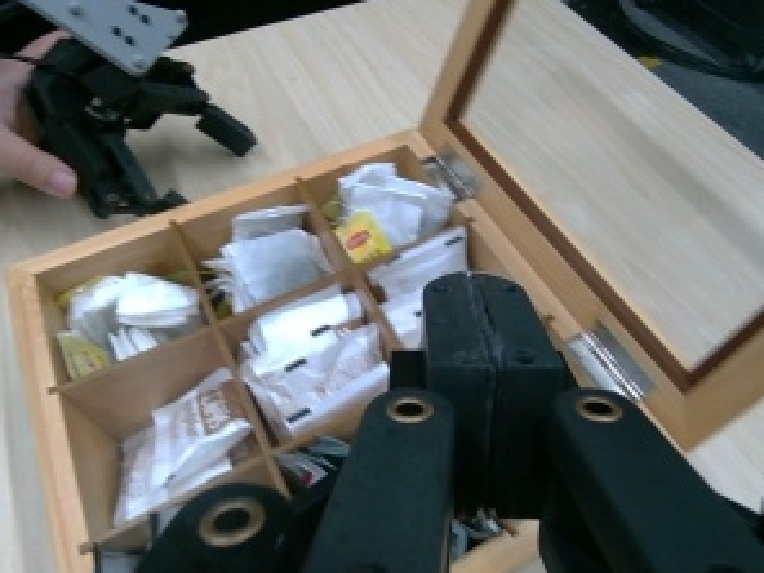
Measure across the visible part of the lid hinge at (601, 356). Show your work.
Physical size ≈ 3.7 cm
Opposite edges: (581, 333), (637, 398)
Size in pixels = √((637 − 581)² + (398 − 333)²) = 86 px
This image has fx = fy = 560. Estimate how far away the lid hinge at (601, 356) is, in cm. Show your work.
Depth = focal length × physical size / size in pixels = 560 × 3.7 / 86 = 24.1 cm
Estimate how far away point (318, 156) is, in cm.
43.1
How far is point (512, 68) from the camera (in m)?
0.291
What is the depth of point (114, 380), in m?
0.248
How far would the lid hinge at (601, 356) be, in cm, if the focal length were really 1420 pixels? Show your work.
Depth = focal length × physical size / size in pixels = 1420 × 3.7 / 86 = 61.1 cm
